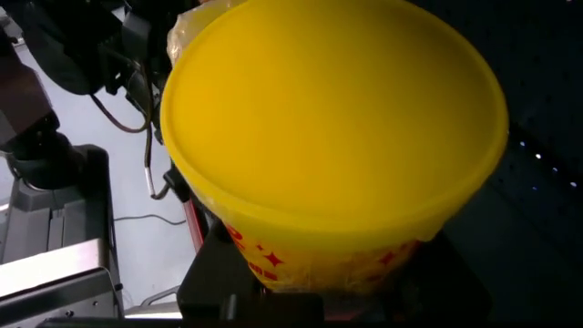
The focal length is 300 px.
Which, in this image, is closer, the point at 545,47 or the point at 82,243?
the point at 545,47

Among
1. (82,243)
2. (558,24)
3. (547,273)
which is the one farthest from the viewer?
(82,243)

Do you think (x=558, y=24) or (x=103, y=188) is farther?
(x=103, y=188)

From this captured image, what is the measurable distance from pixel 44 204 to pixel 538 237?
0.68 m

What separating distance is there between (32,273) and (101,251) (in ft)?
0.29

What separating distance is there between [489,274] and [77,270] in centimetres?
53.8

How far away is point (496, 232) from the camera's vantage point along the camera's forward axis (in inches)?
11.88

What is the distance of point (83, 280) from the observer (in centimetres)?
43.5

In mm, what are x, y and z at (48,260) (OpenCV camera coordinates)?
(-361, 146, 440)

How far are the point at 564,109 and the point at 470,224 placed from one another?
13.8 centimetres

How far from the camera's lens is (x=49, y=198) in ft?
1.63

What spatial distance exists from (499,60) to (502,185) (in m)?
0.12

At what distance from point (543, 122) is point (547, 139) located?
1.6 centimetres

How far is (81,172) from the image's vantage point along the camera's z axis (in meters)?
0.53

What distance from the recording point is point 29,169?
46.9 cm

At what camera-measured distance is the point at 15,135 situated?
42.1 cm

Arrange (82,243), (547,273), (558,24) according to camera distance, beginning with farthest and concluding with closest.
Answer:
(82,243) → (547,273) → (558,24)

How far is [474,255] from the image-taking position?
1.036ft

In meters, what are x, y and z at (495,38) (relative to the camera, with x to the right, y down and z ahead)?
(0.188, -0.114, 0.272)

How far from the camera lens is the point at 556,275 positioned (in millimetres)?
266

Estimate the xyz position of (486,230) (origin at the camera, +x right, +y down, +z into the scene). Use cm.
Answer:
(20.5, 7.0, 30.8)

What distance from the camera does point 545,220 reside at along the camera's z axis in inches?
10.65

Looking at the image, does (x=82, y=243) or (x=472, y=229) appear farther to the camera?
(x=82, y=243)
